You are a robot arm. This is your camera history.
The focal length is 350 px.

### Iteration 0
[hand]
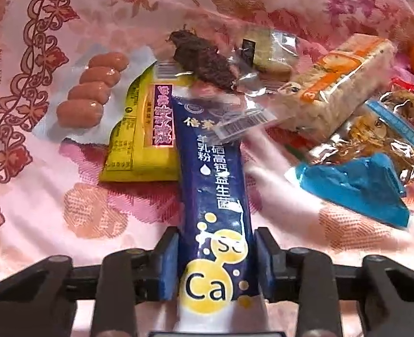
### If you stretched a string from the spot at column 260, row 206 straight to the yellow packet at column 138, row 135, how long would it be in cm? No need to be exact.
8


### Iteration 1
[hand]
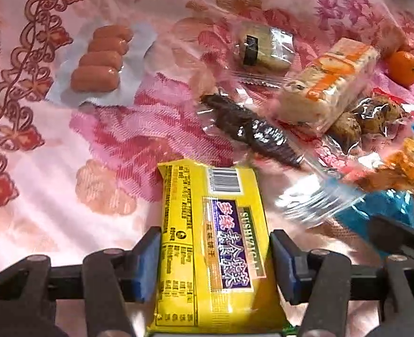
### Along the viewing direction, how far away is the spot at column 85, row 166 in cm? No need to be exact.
19

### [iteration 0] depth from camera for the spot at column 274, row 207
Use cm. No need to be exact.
18

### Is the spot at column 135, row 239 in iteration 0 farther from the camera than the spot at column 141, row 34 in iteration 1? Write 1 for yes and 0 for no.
0


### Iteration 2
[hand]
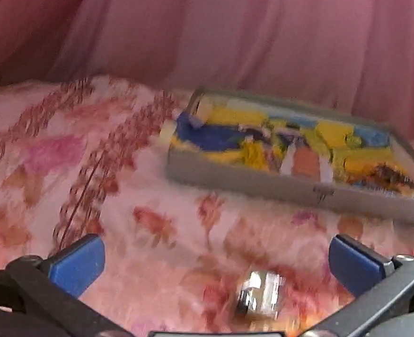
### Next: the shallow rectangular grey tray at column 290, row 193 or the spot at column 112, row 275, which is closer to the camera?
spot at column 112, row 275

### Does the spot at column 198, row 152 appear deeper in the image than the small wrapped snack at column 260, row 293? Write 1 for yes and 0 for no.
1

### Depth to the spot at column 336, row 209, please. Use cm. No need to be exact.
37


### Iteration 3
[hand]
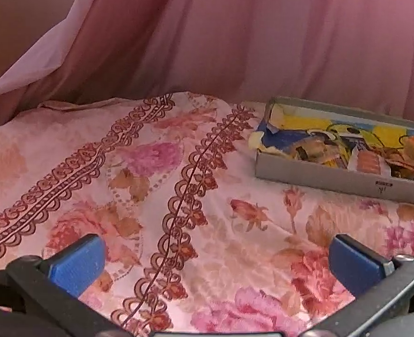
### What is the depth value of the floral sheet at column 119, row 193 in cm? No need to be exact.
43

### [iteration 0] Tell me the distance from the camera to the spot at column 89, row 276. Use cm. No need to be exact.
9

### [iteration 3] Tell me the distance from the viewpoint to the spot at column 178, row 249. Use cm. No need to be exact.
37

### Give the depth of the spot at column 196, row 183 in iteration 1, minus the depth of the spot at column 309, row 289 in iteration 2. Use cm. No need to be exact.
-16

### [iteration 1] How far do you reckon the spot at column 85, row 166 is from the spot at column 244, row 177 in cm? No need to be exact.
9

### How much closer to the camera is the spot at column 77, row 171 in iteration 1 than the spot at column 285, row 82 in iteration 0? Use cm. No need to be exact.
5

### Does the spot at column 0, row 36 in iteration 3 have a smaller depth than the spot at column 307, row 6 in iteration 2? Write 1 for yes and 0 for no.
0

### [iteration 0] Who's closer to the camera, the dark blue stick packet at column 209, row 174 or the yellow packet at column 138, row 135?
dark blue stick packet

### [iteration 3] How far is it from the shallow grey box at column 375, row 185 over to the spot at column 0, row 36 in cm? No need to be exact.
106

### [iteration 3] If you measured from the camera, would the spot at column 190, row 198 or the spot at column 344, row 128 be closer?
spot at column 190, row 198

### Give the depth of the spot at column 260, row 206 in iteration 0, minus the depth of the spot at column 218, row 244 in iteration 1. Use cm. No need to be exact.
4

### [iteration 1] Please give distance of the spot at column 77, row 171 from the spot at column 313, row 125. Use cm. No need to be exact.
15

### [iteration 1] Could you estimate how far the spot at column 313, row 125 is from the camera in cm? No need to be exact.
23

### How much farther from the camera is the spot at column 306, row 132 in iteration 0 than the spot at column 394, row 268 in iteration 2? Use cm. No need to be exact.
11

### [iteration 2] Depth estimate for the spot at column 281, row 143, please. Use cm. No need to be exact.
50

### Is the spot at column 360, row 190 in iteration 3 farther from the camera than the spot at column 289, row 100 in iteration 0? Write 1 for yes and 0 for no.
1

